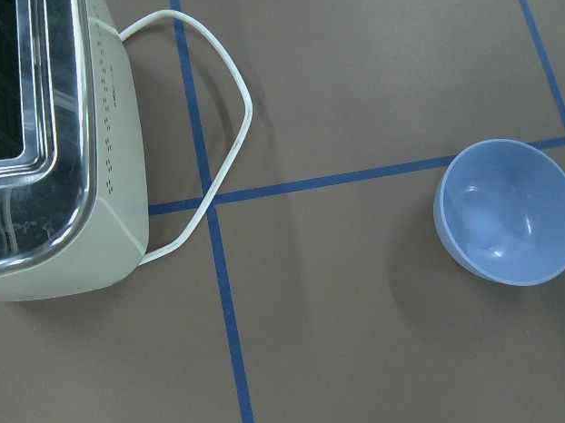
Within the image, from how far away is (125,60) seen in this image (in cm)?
38.8

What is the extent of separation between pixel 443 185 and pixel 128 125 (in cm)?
27.4

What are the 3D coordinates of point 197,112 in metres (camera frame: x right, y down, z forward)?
(-0.086, -0.101, 0.428)

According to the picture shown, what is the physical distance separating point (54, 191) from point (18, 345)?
22.6 cm

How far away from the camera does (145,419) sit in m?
0.361

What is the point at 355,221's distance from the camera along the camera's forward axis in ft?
1.386

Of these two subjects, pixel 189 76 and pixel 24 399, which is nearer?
pixel 24 399

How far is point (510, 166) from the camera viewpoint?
16.57 inches

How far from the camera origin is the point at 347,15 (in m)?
0.473

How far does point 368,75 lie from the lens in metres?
0.459

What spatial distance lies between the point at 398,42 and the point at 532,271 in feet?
0.912

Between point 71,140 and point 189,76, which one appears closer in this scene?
point 71,140

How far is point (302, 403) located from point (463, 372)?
157 mm

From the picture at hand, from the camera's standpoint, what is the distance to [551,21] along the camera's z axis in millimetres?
503

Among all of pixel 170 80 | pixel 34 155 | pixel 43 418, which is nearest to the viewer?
pixel 34 155

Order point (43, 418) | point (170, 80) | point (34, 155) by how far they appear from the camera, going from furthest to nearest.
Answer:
point (170, 80) > point (43, 418) > point (34, 155)

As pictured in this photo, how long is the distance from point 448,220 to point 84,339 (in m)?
0.364

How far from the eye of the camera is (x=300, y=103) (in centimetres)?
44.3

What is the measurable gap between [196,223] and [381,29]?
29.9 cm

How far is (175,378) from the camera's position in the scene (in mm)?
371

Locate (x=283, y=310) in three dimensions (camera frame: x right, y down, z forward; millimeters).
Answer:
(1, 93, 395)

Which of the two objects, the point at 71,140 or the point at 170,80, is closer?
the point at 71,140

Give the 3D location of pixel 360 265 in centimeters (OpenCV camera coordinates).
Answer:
(7.6, 5.3, 41.3)
